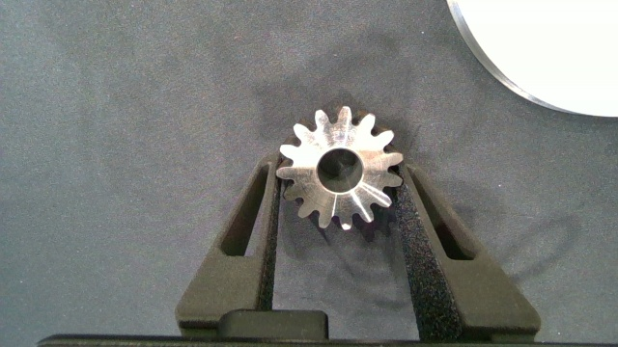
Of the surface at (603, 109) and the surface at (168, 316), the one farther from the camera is the surface at (168, 316).
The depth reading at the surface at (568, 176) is 129 mm.
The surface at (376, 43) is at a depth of 117 mm.
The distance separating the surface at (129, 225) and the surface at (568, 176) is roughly 188 mm.
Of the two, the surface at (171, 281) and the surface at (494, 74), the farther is the surface at (171, 281).
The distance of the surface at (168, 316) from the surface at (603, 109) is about 201 mm.
